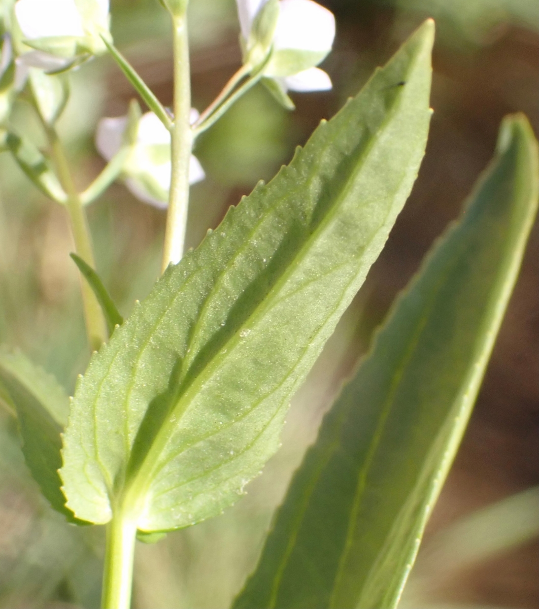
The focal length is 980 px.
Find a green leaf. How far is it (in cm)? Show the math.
Location: (243, 317)
Edge pixels: (94, 521), (430, 21)
Apparent span = sqrt((430 - 94)**2 + (521 - 21)**2) = 602 px
Real span ~ 4.2 cm
Depth = focal length * real span / apparent span = 980 * 4.2 / 602 = 6.8 cm
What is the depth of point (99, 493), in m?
0.08
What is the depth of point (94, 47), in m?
0.08
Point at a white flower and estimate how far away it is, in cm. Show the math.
Location: (145, 156)
Edge pixels: (101, 119), (193, 183)
Apparent span = sqrt((193 - 101)**2 + (183 - 119)**2) = 112 px
Real span ~ 1.1 cm
Depth = focal length * real span / apparent span = 980 * 1.1 / 112 = 9.6 cm
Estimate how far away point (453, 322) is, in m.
0.09
